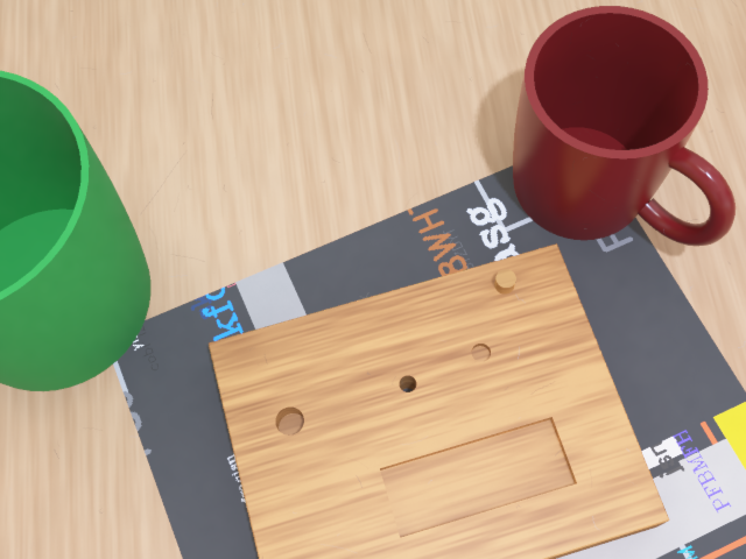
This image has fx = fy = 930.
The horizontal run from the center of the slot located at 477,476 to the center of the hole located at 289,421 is 81 mm.
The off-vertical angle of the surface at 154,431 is 90°.
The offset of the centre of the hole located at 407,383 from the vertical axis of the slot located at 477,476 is 48 mm.
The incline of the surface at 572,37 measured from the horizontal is 90°.
